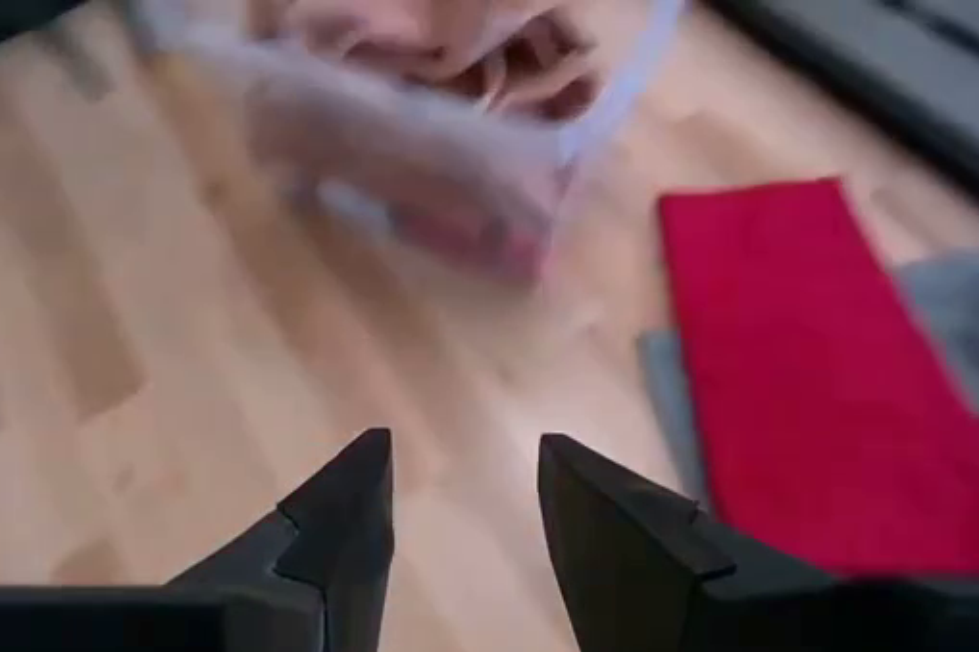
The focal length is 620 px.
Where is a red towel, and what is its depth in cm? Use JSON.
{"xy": [803, 366], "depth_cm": 33.3}
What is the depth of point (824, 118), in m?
0.412
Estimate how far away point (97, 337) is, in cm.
41.3
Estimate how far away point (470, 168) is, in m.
0.301
